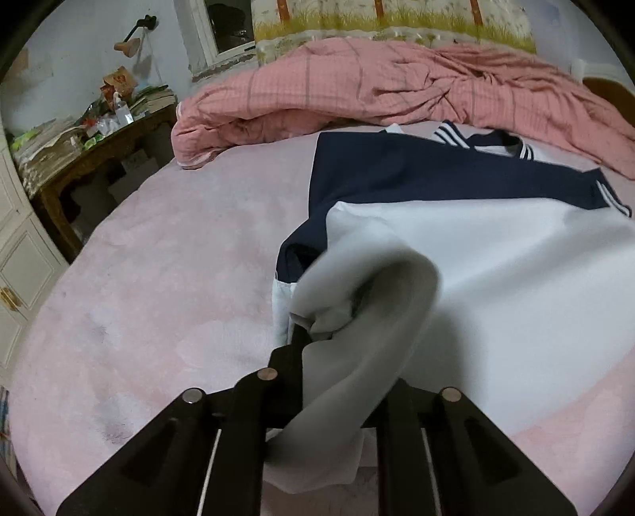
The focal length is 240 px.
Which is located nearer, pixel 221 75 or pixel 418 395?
pixel 418 395

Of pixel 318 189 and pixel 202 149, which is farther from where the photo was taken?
pixel 202 149

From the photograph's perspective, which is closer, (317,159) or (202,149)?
(317,159)

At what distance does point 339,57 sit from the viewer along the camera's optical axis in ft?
1.30

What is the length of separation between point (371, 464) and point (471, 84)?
2.317 feet

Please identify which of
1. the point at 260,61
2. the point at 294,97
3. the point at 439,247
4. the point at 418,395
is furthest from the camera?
the point at 260,61

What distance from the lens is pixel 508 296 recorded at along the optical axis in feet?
0.39

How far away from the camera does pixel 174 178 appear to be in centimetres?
45.9

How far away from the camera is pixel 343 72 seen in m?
0.38

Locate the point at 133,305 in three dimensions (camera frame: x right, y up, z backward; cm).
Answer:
(-17.5, -3.8, -18.5)

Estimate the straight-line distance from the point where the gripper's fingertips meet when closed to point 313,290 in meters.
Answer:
0.04

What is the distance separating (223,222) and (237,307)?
12.9 cm

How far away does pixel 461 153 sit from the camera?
0.753 ft

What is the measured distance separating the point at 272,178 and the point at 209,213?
0.10 m

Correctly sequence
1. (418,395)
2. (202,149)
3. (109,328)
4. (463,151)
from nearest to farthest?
(418,395), (109,328), (463,151), (202,149)

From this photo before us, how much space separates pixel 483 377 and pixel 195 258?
24.8 centimetres

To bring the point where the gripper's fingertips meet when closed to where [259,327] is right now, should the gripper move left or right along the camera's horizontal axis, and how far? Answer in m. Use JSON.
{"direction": "left", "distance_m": 0.035}

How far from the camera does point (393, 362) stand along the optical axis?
6.5cm

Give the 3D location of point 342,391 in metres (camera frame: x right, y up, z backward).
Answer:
(0.008, -0.038, -0.066)

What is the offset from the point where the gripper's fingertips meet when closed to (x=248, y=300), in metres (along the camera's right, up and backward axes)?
(-0.048, 0.010, -0.037)

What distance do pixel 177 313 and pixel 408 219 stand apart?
0.18m

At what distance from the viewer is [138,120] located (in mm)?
771

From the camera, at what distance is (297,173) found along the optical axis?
31.9 centimetres

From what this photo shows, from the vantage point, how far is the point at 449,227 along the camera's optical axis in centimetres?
14.3

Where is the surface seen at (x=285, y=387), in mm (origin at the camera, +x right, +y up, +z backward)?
(-10, -42, -75)

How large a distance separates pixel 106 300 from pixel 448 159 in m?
0.42

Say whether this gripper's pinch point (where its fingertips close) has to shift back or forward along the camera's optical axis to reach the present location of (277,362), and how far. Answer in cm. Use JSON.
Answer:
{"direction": "back", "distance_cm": 4.3}
